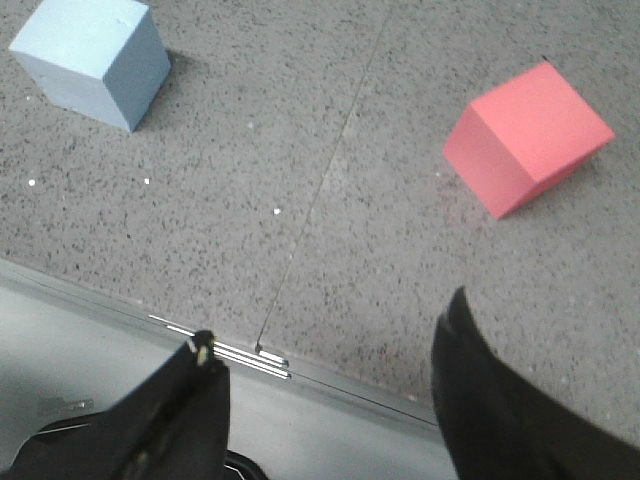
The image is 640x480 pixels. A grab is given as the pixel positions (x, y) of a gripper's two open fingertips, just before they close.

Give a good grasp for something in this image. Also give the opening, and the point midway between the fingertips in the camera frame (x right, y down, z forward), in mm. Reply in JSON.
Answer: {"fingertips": [[453, 115], [586, 176]], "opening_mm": 90, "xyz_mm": [128, -53, 314]}

